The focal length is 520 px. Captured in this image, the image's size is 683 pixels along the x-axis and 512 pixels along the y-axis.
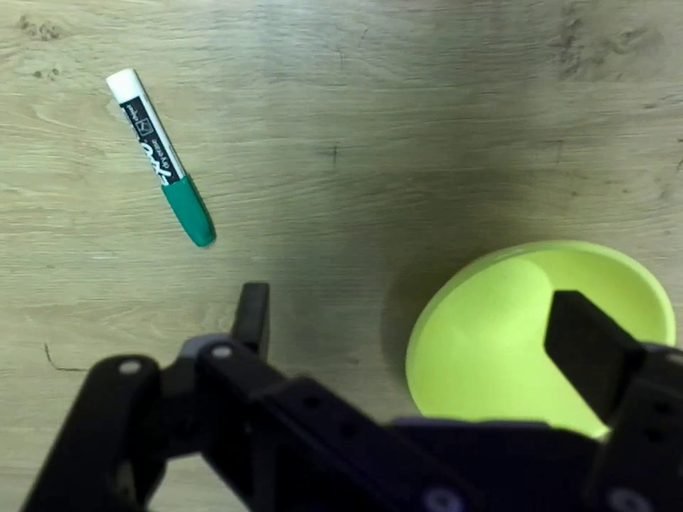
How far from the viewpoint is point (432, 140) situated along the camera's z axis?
1.191 feet

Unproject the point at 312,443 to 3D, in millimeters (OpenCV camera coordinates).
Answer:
(-5, 30, 83)

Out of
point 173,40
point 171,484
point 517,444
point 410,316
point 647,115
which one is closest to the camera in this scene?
point 517,444

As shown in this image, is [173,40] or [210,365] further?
[173,40]

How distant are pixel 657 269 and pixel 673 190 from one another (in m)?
0.06

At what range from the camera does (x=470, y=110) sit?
0.36 m

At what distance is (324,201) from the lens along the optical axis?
14.90 inches

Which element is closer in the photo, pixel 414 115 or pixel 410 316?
pixel 414 115

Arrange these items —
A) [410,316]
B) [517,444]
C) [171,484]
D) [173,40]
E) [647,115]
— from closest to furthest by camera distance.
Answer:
[517,444], [173,40], [647,115], [410,316], [171,484]

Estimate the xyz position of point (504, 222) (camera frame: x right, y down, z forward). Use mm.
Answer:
(118, -25, 391)

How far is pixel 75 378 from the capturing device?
1.420 feet

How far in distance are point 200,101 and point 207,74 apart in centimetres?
1.8

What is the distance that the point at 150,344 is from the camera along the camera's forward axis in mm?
423

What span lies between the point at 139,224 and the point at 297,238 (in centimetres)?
11.9

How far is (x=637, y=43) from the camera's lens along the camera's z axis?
343mm

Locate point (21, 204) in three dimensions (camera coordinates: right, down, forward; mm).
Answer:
(-237, -38, 369)

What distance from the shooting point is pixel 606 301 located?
0.38 metres

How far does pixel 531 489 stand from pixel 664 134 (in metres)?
0.36

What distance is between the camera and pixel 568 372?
0.15 m

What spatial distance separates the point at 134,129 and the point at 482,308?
0.29 metres

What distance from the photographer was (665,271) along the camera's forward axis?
415 mm

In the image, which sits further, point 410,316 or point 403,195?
point 410,316
